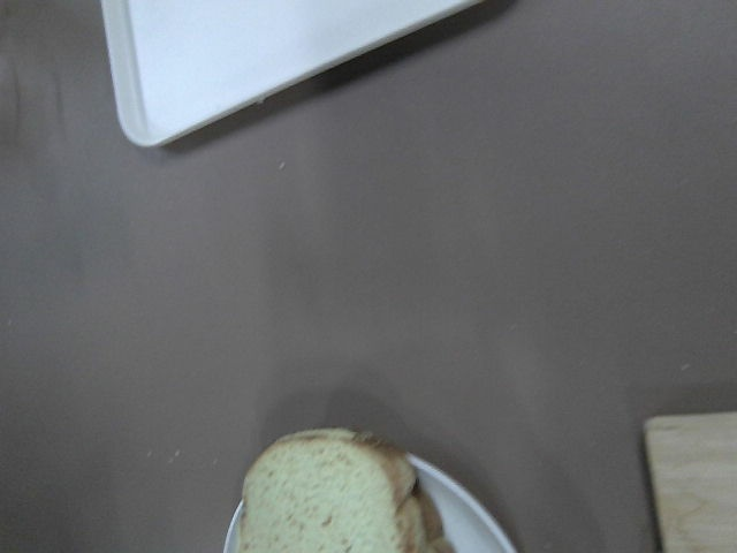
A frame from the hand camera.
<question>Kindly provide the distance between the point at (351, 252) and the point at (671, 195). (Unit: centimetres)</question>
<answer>17.1cm.</answer>
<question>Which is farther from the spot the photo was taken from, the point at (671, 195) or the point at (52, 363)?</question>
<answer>The point at (52, 363).</answer>
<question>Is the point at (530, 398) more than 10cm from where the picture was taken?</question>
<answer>Yes.</answer>
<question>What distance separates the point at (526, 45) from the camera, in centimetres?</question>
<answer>27.6cm.</answer>
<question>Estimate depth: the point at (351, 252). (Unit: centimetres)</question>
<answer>32.2cm.</answer>
